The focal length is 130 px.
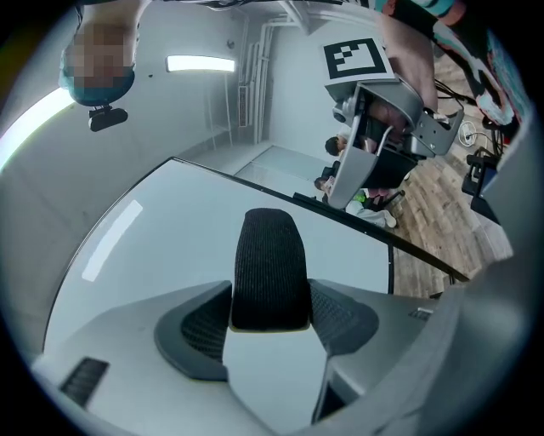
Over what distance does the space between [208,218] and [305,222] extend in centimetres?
24.0

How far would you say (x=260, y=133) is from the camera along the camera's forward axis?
3.085m

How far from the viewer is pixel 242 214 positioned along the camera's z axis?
31.2 cm

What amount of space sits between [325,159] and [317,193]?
1.444 meters

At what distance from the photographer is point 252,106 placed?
97.31 inches

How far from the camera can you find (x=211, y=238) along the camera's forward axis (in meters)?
0.266

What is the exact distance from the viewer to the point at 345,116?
0.113 meters

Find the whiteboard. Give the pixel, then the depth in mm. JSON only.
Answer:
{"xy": [153, 246], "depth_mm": 235}

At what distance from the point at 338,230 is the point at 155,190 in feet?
1.884

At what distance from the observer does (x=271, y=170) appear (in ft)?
8.160

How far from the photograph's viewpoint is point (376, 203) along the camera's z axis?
1.235 meters

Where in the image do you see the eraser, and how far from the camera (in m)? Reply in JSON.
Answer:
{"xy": [270, 268], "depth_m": 0.103}

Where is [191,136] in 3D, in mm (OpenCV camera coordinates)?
(-1595, -1604, 2070)

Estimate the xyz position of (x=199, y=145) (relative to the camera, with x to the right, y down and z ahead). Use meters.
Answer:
(-1.552, -1.543, 2.333)

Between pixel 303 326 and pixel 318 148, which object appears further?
pixel 318 148

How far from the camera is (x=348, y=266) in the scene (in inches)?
9.93

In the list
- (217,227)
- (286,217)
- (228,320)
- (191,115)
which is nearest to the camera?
(228,320)

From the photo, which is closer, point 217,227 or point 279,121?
point 217,227

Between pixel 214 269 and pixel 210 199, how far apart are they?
191mm
